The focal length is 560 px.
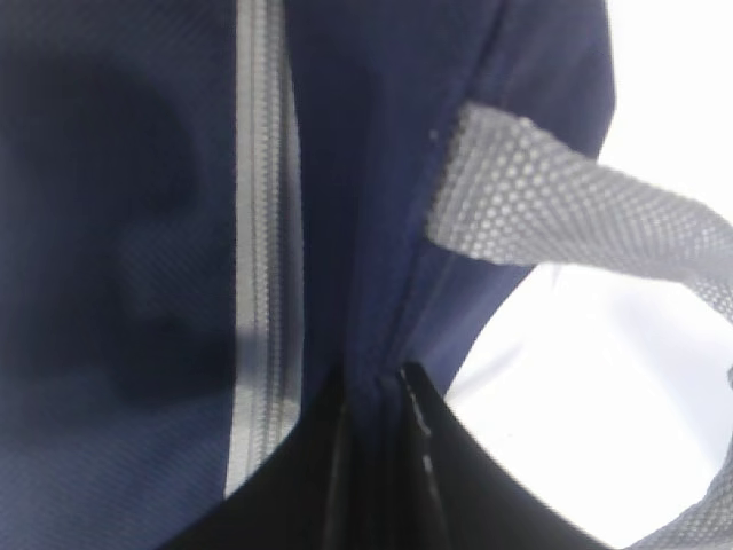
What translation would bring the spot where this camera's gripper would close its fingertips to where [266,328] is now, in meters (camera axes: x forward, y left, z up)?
(0.019, 0.027, 0.018)

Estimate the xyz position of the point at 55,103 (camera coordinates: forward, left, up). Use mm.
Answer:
(121, 66, 33)

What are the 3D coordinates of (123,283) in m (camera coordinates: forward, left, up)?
(0.134, 0.058, -0.006)

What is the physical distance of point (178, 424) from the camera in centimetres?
14.4

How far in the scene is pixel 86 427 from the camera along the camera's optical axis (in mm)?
139

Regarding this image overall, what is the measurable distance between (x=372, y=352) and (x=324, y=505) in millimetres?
45

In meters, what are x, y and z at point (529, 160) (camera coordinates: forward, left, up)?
(0.125, -0.036, 0.021)

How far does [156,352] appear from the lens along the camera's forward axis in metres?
0.140

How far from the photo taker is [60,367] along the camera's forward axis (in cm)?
13.5

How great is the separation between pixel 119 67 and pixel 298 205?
48 mm

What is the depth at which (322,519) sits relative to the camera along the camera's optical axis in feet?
0.219

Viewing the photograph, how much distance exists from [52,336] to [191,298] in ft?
0.107

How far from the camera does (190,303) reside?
0.137 meters

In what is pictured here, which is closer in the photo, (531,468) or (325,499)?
(325,499)

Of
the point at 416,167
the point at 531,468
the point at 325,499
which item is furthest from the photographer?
the point at 531,468

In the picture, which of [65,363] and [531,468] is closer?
[65,363]

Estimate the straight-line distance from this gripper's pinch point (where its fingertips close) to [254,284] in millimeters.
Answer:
44

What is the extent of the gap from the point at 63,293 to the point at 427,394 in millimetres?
88

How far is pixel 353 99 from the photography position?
0.428ft

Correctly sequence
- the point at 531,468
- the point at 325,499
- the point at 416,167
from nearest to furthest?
1. the point at 325,499
2. the point at 416,167
3. the point at 531,468

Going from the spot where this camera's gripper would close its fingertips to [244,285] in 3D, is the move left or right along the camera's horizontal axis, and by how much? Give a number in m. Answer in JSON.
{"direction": "left", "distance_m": 0.032}

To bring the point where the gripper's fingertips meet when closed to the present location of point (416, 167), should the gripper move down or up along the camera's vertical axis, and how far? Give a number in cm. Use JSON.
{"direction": "up", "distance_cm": 5.5}

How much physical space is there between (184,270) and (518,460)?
23.4cm

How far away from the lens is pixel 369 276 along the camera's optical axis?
0.395 ft

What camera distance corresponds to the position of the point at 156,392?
5.60 inches

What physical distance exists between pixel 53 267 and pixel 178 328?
0.031 meters
